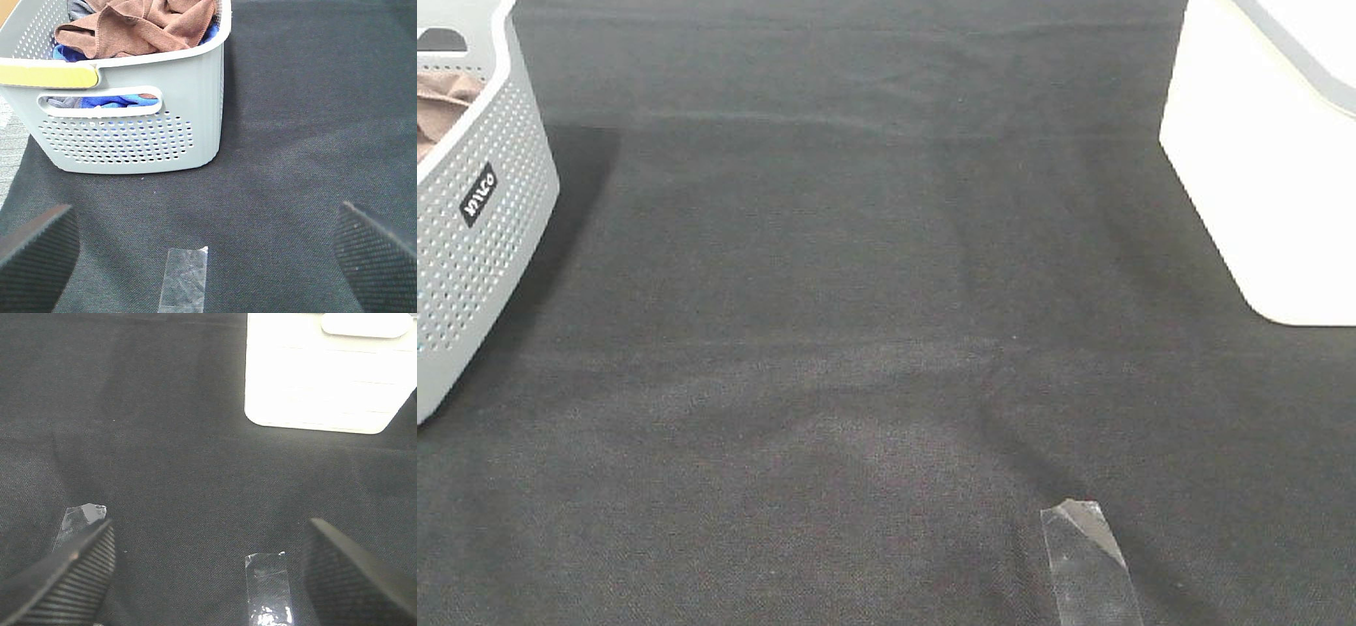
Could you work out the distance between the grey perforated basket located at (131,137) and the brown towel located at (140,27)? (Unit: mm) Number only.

166

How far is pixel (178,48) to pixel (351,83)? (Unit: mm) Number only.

282

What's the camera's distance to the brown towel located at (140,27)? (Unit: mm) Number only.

434

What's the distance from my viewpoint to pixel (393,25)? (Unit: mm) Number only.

614

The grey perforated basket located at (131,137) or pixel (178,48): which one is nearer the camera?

grey perforated basket located at (131,137)

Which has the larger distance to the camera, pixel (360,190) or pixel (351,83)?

pixel (351,83)

